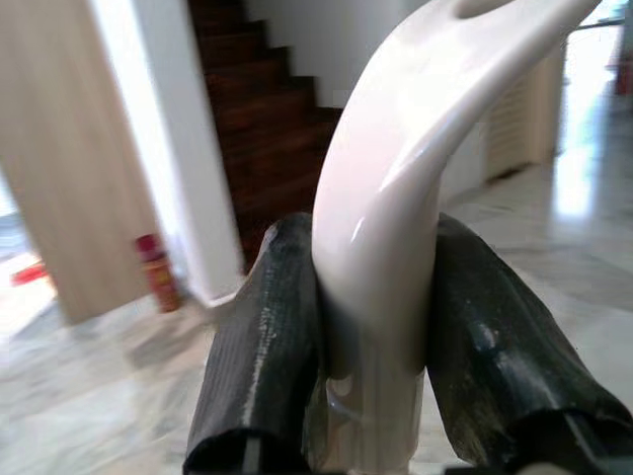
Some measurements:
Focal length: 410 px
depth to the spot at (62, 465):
90.7cm.
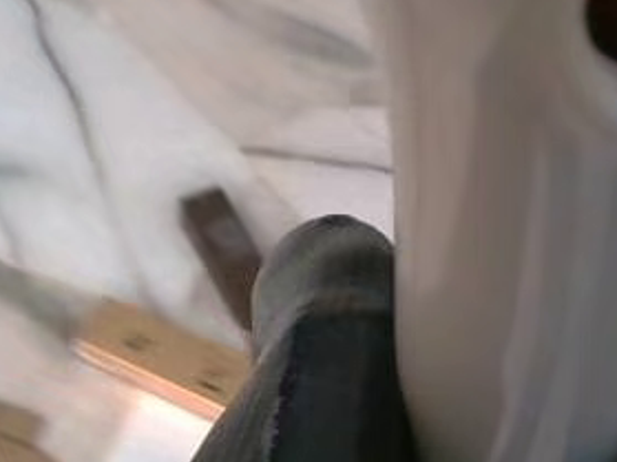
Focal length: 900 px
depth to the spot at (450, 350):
6.4cm.
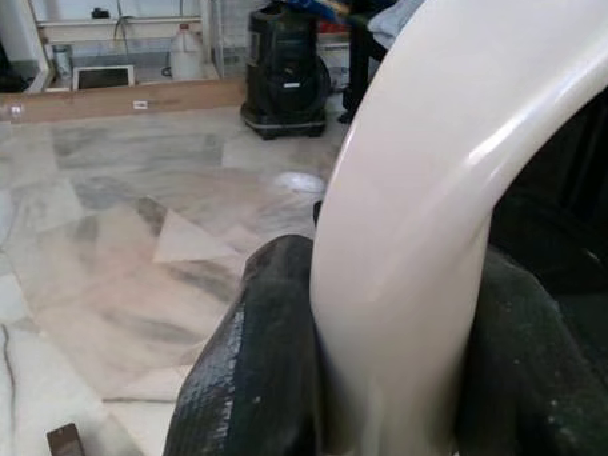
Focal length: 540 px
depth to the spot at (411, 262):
5.8cm.
